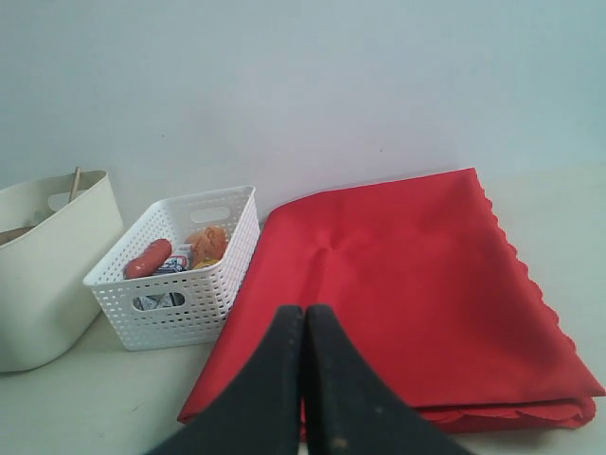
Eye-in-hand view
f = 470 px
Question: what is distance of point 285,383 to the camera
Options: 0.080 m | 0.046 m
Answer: 0.080 m

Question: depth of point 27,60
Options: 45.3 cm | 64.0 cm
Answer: 64.0 cm

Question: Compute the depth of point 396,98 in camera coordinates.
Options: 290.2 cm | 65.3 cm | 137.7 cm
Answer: 65.3 cm

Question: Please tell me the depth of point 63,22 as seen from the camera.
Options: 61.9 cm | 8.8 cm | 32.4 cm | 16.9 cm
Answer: 61.9 cm

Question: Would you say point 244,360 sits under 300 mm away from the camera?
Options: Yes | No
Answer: No

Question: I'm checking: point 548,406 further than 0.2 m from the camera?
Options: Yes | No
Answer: Yes

